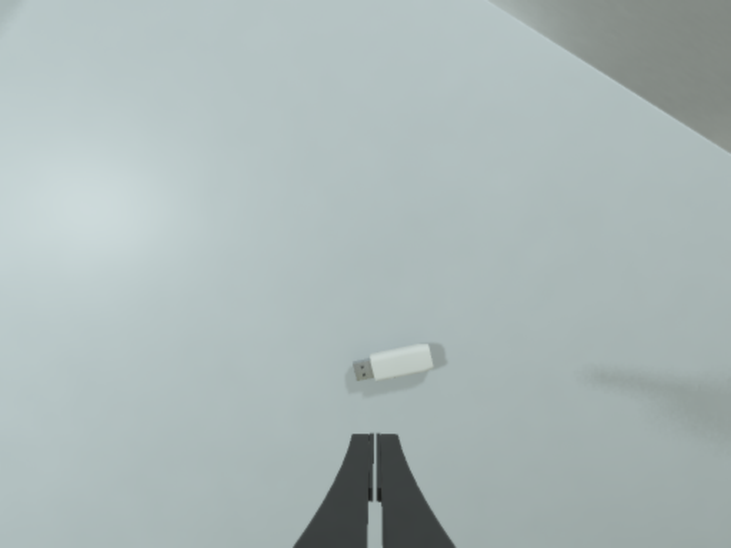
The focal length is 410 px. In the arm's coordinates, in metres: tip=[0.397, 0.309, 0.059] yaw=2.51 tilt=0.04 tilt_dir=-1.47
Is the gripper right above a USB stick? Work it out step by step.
USB stick: at (394, 363)
Going straight down, the gripper lands at: (379, 343)
Offset right in the image ≈ 0.009 m
Offset up in the image ≈ -0.009 m
Image right, in the arm's axes = (cos(yaw), sin(yaw)) = (cos(2.51), sin(2.51)) = (-0.807, 0.590)
Image up, in the arm's axes = (-sin(yaw), cos(yaw)) = (-0.590, -0.807)
Move = offset right × image right + offset up × image up = 0.009 × (-0.807, 0.590) + (-0.009) × (-0.590, -0.807) = (-0.002, 0.013) m
Target = tip + move = (0.397, 0.309) + (-0.002, 0.013) = (0.395, 0.322) m
Distance to move = √((-0.002)² + 0.013²) = 0.013 m
Lined up (within 0.02 m)? 0.013 < 0.02, so yes
